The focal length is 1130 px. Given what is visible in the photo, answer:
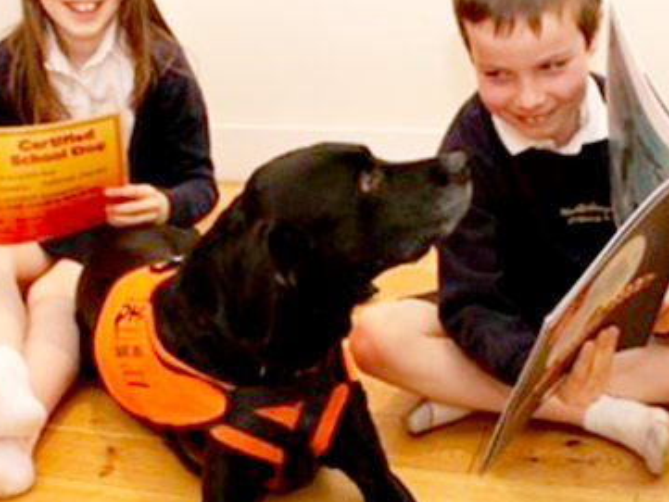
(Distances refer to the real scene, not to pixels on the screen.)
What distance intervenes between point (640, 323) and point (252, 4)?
4.34 feet

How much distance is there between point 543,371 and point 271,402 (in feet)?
0.95

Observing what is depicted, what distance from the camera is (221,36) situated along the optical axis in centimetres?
233

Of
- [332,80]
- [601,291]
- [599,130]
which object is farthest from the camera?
[332,80]

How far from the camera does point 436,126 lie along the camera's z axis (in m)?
2.27

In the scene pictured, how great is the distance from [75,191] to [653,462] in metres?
0.81

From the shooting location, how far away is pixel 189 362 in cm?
122

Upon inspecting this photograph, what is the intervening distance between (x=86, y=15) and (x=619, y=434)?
3.03 ft

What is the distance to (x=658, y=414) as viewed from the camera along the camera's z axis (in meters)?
1.34

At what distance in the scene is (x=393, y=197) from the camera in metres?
1.15

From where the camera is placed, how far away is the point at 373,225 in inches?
44.8

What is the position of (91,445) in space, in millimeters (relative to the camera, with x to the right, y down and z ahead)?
(-309, 248, 1444)

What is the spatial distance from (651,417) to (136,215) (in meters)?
0.73

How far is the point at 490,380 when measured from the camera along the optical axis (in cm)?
139

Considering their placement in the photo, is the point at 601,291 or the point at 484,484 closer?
the point at 601,291

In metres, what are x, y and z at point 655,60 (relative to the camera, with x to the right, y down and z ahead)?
(0.60, -0.35, 2.09)

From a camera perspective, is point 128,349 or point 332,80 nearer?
point 128,349

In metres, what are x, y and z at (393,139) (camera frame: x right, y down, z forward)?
(0.12, -0.23, 2.29)

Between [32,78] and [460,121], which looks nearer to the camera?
[460,121]

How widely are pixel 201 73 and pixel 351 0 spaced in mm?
375

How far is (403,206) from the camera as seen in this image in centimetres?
115

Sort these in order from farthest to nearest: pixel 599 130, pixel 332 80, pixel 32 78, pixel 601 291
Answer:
pixel 332 80, pixel 32 78, pixel 599 130, pixel 601 291

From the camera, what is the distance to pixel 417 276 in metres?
1.89
